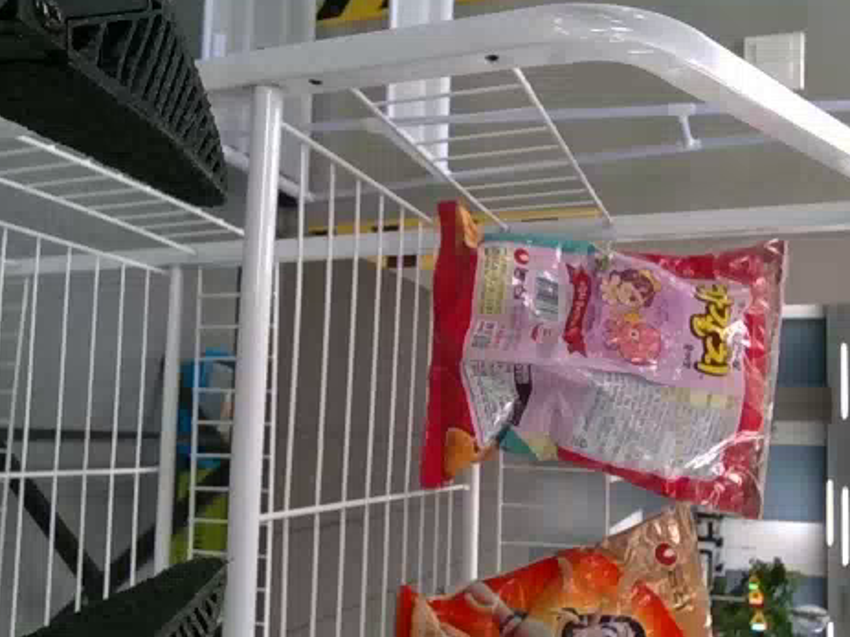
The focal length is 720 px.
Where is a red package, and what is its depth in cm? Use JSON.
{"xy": [617, 364], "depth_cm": 41.8}
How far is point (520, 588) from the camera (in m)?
0.43
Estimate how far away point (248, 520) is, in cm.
27.8
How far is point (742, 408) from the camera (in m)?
0.44
